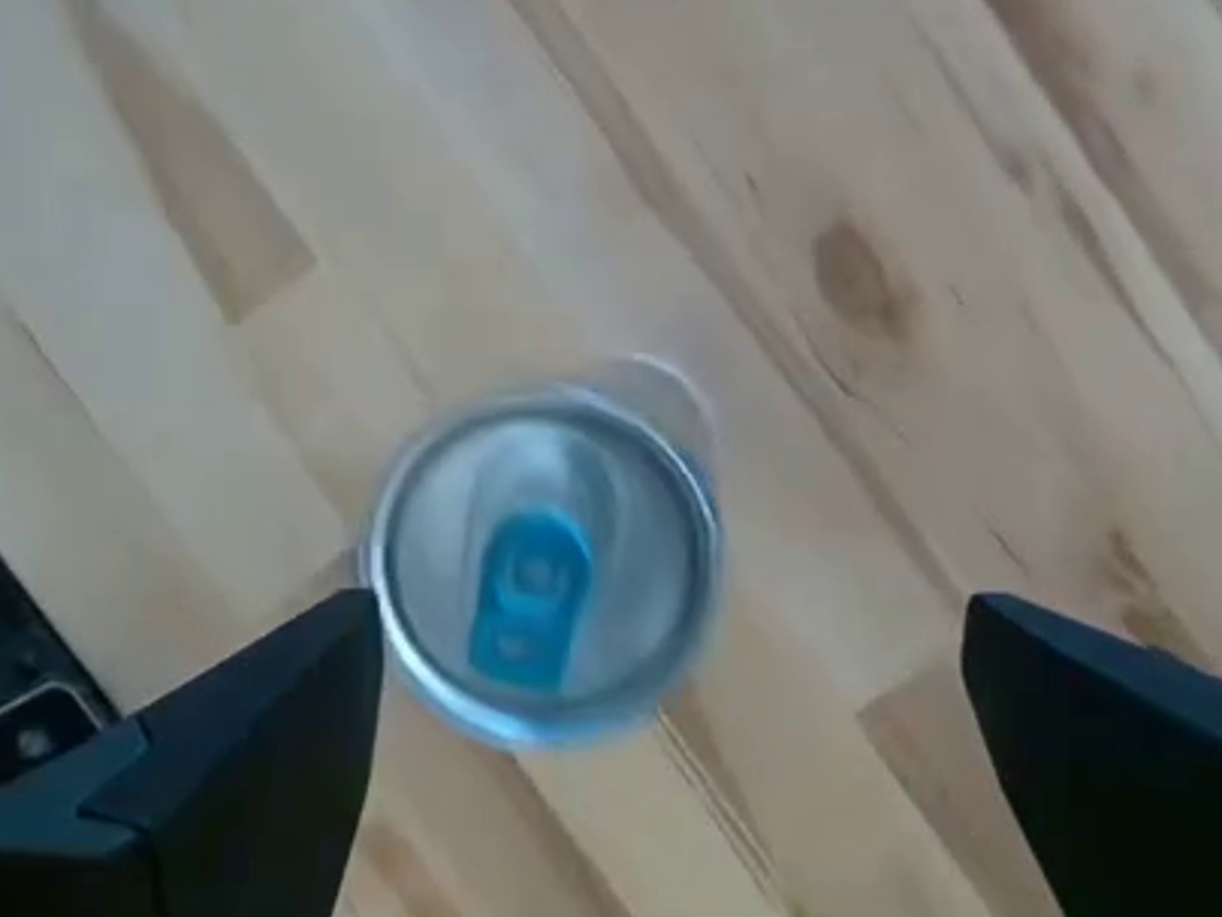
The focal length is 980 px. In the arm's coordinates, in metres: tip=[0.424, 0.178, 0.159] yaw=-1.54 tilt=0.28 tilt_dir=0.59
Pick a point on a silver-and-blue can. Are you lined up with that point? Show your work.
Silver-and-blue can: pixel (541, 559)
Going straight down, the gripper lands at: (710, 572)
Offset right in the picture ≈ -0.025 m
Offset up in the picture ≈ 0.001 m
Picture right, in the arm's axes = (cos(yaw), sin(yaw)) = (cos(-1.54), sin(-1.54)) = (0.031, -1.000)
Picture up, in the arm's axes = (-sin(yaw), cos(yaw)) = (1.000, 0.031)
Move = offset right × picture right + offset up × picture up = -0.025 × (0.031, -1.000) + 0.001 × (1.000, 0.031) = (0.000, 0.025) m
New position = tip + move = (0.424, 0.178) + (0.000, 0.025) = (0.424, 0.203) m
Length of the move = √(0.000² + 0.025²) = 0.025 m
Lined up (within 0.02 m)? 0.025 ≥ 0.02, so no
